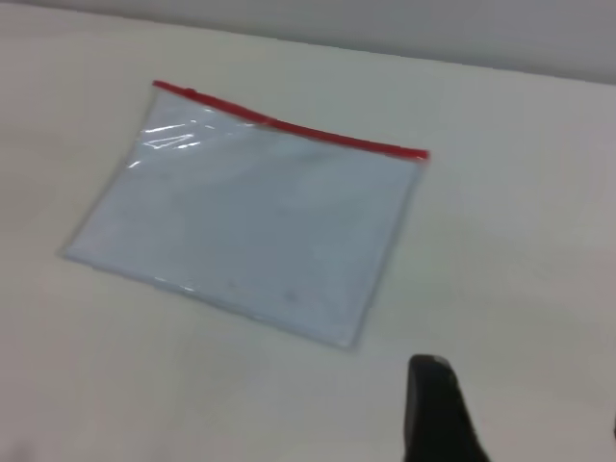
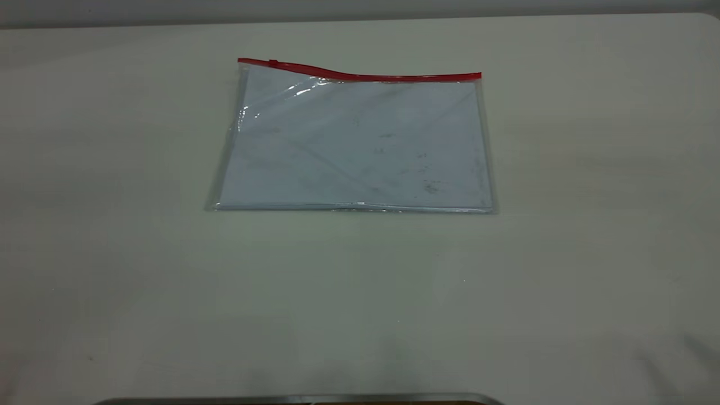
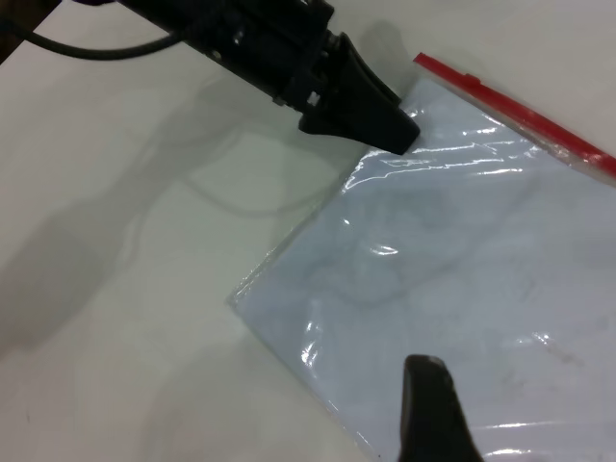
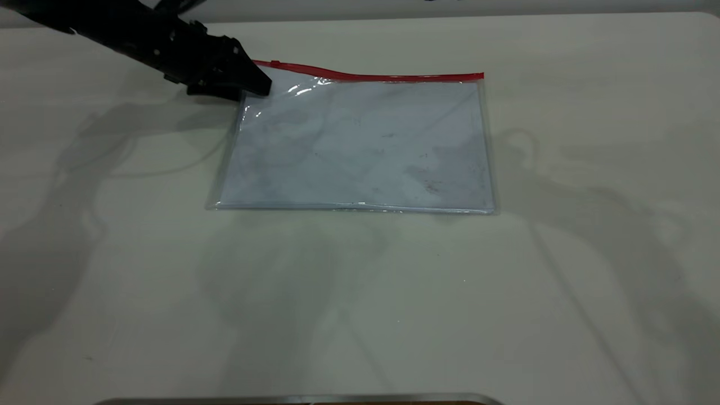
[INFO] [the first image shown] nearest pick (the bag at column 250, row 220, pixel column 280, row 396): Pixel column 280, row 396
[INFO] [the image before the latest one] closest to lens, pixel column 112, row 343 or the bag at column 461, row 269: The bag at column 461, row 269
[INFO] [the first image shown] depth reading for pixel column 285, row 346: 50.9 centimetres
